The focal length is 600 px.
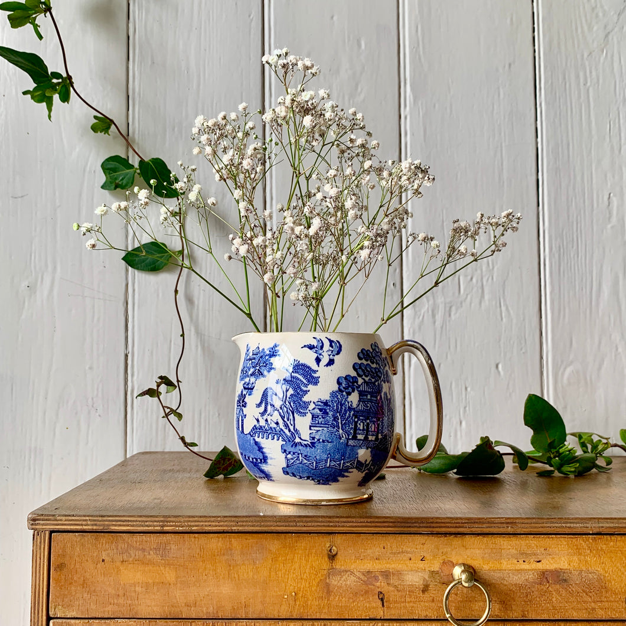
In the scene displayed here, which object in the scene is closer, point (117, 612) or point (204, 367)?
point (117, 612)

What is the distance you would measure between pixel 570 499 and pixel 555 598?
0.12 metres

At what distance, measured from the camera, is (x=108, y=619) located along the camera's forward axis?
52 centimetres

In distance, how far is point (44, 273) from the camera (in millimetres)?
939

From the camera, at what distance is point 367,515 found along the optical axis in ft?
1.77

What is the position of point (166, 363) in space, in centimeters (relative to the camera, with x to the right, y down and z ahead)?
(-23, 8, 93)

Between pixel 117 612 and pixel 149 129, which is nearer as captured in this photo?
pixel 117 612

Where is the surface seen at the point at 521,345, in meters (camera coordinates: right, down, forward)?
(0.33, 0.05, 0.94)

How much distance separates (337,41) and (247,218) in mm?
504

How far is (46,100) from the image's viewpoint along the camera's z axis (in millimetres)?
891

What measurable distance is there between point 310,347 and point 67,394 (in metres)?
0.52

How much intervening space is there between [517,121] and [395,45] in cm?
23

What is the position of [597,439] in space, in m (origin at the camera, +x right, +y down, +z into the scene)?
(0.44, 0.20, 0.93)

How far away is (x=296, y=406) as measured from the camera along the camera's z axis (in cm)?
57

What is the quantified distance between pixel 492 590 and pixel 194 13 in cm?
92

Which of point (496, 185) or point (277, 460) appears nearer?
point (277, 460)

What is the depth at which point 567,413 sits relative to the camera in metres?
0.94

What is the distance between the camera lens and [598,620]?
521mm

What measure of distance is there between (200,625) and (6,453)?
549 millimetres

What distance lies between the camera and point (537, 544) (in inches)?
20.8

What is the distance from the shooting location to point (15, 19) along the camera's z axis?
2.86 ft
